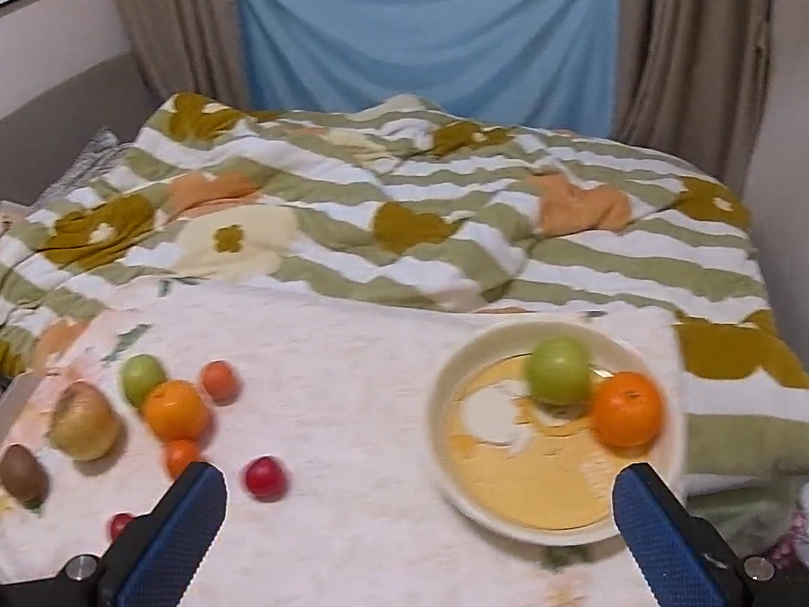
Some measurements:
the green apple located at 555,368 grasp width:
5.1 centimeters
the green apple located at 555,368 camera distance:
33.7 centimeters
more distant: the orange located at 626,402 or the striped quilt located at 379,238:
The striped quilt
